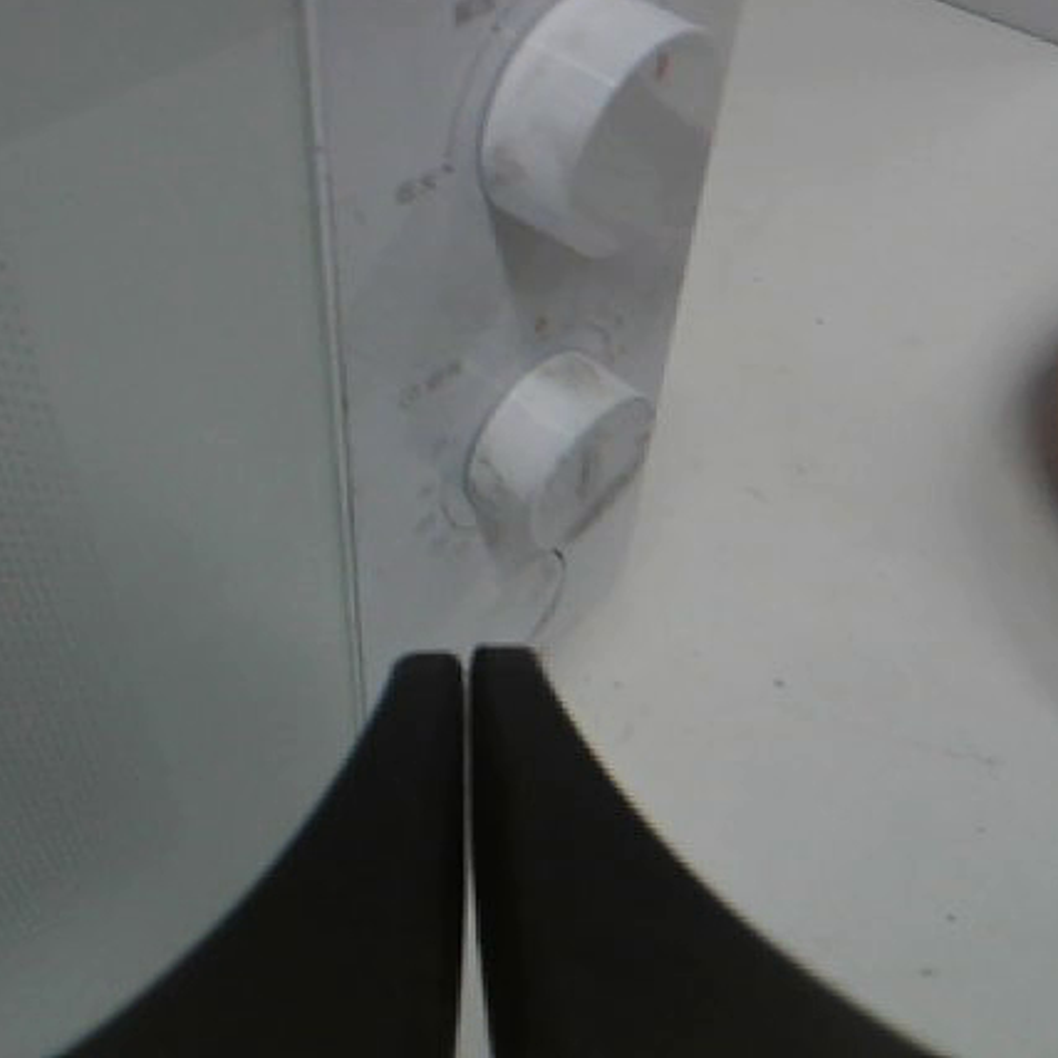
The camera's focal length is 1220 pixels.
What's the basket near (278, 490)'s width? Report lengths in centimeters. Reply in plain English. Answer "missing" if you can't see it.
missing
Where in the image do you see a dial, and how far from the camera (in centimeters)? Answer "missing" if you can't see it.
(558, 457), 23.8 cm
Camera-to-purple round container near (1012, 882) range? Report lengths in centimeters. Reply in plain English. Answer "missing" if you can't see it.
missing
